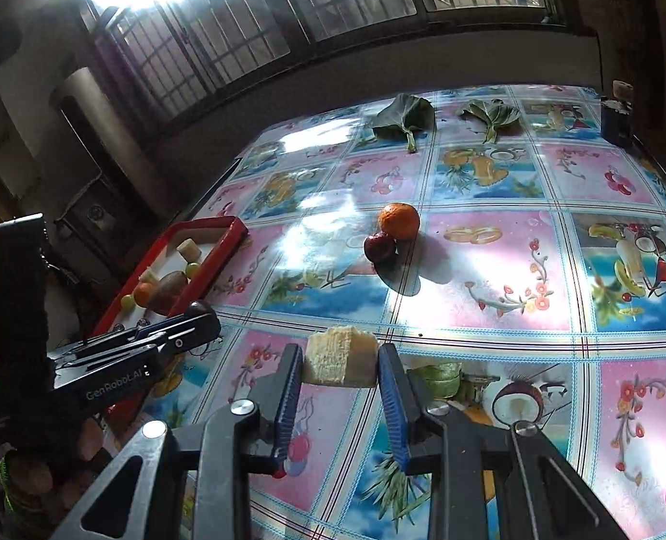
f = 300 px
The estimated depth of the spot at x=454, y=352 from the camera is 18.1cm.
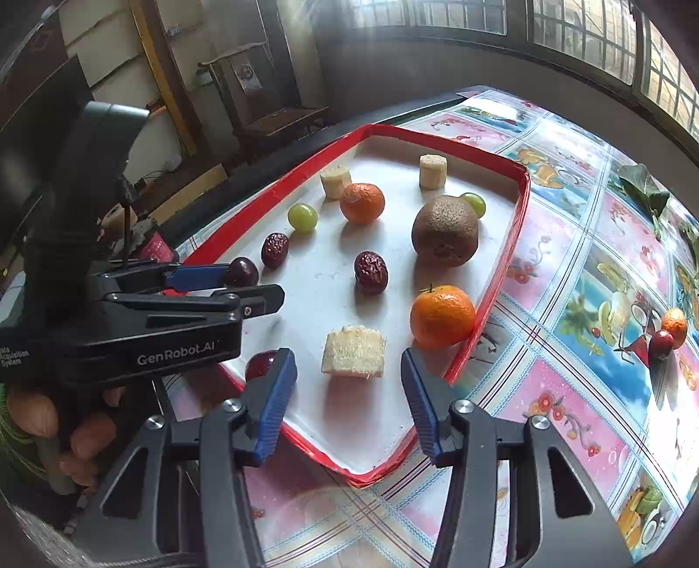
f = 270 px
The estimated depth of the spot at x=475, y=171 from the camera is 24.1cm.
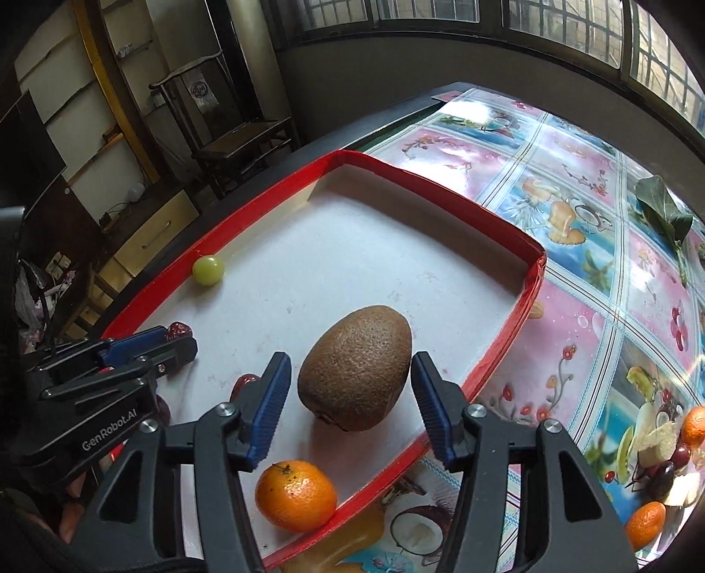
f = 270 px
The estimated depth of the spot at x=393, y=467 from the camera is 9.7cm.
